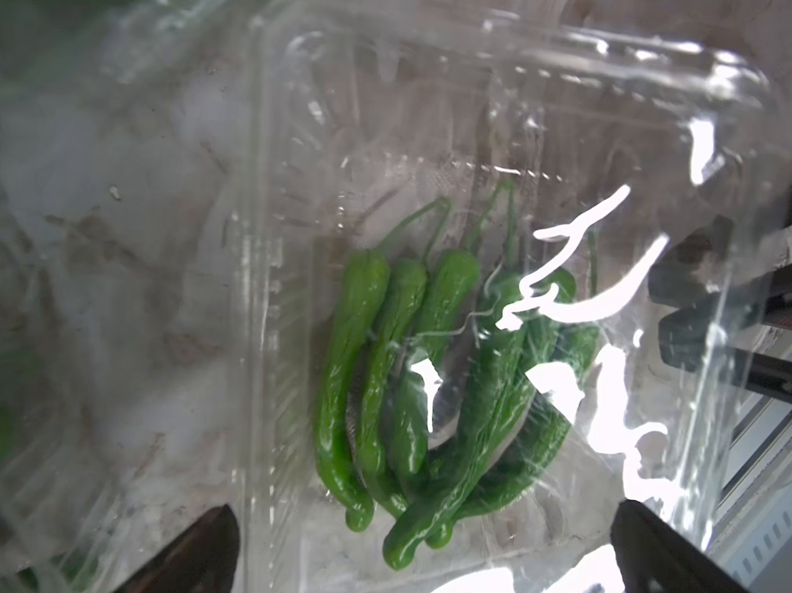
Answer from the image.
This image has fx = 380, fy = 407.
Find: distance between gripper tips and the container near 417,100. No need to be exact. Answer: 5 inches
